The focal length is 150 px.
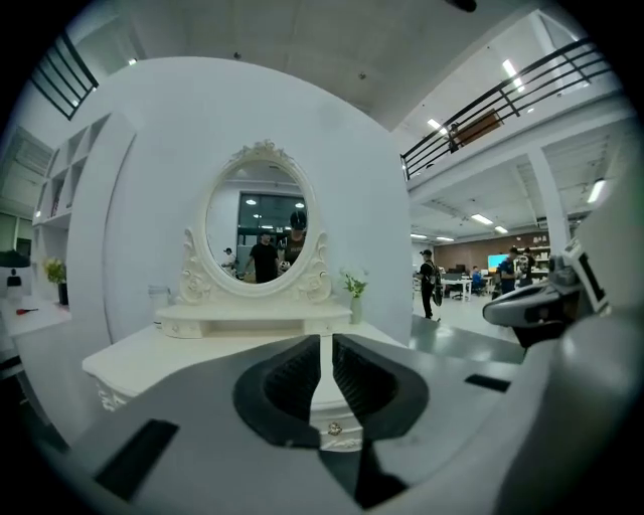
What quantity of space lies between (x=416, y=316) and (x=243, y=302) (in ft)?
10.980

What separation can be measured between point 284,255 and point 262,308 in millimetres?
240

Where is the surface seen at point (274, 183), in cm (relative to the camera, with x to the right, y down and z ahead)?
(-23.7, -35.8, 65.4)

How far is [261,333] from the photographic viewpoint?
0.528 meters

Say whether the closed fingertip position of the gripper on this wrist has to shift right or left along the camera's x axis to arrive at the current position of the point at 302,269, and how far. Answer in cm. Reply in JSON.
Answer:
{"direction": "left", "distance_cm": 10.0}

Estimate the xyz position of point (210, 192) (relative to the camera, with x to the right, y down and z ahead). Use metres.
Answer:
(-0.497, -0.292, 0.541)

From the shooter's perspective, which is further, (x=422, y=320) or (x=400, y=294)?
(x=422, y=320)

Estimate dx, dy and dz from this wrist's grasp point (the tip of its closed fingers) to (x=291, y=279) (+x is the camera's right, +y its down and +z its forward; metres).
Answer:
(-0.144, 0.030, 0.504)

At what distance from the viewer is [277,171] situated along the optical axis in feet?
2.128

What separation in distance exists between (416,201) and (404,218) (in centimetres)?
256.1

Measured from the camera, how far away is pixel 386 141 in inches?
35.30

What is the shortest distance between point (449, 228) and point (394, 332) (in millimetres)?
5423

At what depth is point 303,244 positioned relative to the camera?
662 millimetres

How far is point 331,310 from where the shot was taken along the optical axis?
0.575 metres

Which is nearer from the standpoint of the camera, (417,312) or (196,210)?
(196,210)

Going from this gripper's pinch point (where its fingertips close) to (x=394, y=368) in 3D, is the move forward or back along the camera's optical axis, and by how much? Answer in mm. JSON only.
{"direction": "back", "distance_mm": 52}

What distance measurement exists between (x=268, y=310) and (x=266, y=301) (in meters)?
0.054

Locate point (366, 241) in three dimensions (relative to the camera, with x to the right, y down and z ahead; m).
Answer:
(0.224, -0.090, 0.776)

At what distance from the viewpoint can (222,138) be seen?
560 mm

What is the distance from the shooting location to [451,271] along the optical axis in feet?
15.150

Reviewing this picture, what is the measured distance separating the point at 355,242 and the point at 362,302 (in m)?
0.307

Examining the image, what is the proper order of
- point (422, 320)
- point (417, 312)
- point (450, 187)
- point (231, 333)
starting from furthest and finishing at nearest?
point (417, 312) > point (422, 320) > point (450, 187) > point (231, 333)

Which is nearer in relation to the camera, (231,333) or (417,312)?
(231,333)

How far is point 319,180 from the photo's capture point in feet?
2.327

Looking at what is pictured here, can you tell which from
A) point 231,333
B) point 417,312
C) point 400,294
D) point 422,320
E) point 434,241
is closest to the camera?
point 231,333

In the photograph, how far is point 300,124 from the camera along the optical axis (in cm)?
69.2

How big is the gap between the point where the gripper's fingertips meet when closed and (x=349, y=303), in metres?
0.608
